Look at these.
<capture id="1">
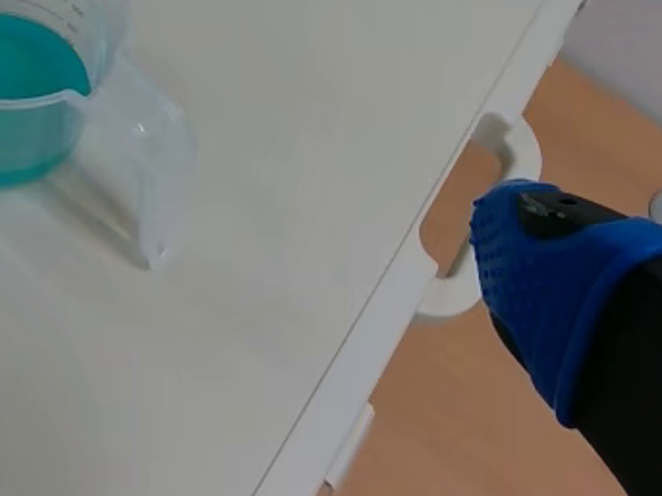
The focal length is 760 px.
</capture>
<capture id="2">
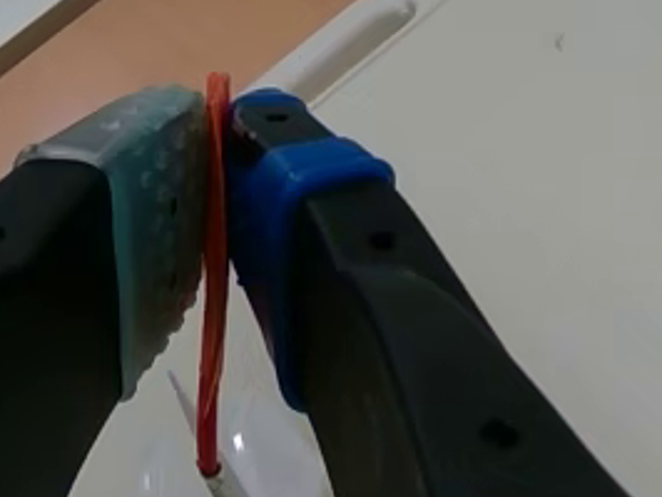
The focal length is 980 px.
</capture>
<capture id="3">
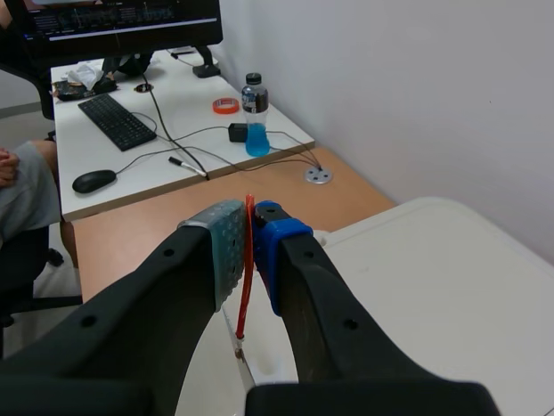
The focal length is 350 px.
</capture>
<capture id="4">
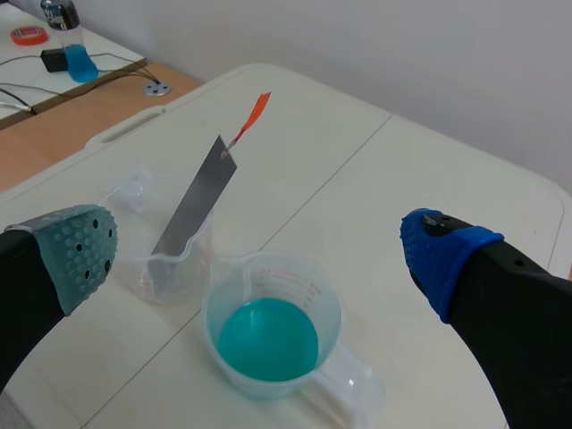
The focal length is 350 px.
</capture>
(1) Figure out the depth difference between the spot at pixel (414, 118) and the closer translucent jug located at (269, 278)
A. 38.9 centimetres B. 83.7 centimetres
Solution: A.
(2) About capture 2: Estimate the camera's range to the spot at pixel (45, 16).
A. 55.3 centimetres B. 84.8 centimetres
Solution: B.
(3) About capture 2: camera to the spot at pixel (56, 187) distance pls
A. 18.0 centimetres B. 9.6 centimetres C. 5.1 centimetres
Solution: B.
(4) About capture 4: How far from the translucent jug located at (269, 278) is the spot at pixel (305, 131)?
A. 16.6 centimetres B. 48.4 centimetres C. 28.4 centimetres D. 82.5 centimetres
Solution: C.
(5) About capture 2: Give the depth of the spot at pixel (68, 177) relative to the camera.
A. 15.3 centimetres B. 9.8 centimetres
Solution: B.
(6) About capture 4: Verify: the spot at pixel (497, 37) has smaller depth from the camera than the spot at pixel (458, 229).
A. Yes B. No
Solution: B.
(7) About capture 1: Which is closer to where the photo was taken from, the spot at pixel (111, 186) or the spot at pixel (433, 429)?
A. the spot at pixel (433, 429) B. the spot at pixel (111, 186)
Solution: B.
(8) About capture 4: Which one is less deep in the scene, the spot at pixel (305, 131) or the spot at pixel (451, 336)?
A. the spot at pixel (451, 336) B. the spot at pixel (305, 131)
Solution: A.
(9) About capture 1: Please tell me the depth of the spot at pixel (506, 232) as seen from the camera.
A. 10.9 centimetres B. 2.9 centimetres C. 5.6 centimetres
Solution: A.
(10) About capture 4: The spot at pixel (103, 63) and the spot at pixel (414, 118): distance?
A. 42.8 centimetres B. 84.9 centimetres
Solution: B.
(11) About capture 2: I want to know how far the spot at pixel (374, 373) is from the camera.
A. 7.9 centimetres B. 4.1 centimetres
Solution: A.
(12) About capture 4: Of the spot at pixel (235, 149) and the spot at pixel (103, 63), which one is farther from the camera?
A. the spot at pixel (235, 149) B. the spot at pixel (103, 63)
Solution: B.
